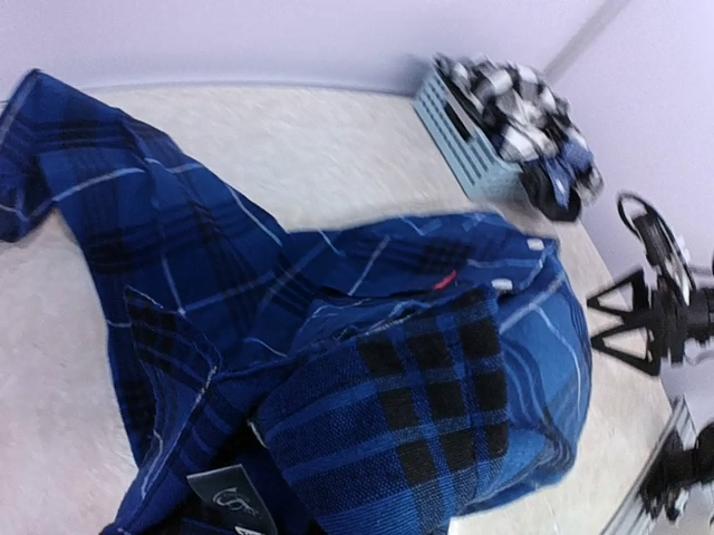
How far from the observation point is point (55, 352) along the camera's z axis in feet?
0.76

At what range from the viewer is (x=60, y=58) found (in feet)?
1.02

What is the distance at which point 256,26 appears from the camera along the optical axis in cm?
40.9

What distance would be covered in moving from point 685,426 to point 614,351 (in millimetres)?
526

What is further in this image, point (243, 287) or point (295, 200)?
point (295, 200)

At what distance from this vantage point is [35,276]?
0.25 metres

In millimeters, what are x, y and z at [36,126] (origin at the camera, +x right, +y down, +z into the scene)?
(-273, -120, 240)

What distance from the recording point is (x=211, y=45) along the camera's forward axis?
1.335ft

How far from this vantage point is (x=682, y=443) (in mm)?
496

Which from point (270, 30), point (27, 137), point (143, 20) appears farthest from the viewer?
point (270, 30)

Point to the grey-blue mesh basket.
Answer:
(463, 139)

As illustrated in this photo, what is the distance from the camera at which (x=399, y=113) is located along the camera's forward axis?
1.884 ft

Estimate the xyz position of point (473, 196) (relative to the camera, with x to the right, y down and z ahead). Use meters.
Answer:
(0.163, -0.101, 0.535)

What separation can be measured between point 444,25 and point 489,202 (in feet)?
0.94

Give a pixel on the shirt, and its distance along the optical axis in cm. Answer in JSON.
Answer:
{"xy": [223, 279], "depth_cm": 29.2}

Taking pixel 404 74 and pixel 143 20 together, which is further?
pixel 404 74

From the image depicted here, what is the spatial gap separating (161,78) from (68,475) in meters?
0.44

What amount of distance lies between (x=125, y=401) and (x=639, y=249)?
841 mm

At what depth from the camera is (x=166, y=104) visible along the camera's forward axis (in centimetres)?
38.9
